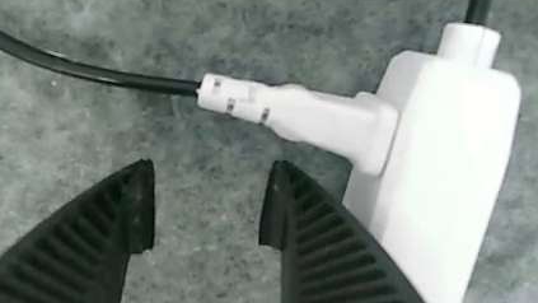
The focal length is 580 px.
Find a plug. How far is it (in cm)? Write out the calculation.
Pixel: (321, 117)
Edge pixels: (220, 75), (390, 142)
Size in pixels = sqrt((390 - 220)^2 + (142 - 75)^2) = 183 px
Real size ≈ 3.7 cm
Distance from the camera = focal length * real size / size in pixels = 580 * 3.7 / 183 = 11.7 cm
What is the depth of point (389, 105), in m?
0.118
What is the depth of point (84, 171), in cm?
13.6
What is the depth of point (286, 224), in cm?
10.8
